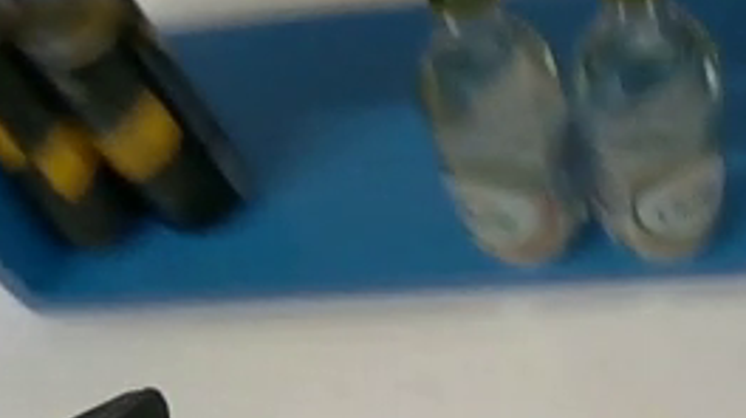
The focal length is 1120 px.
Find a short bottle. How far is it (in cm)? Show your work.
Position in the image: (648, 66)
Opposite edges: (576, 109), (720, 100)
Span in pixels = √((720 − 576)² + (109 − 100)²) = 144 px
Actual span ≈ 6.0 cm
Depth = focal length × actual span / span in pixels = 1120 × 6.0 / 144 = 46.7 cm
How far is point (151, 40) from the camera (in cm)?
51.5
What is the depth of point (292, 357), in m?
0.567
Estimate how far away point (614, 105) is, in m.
0.454
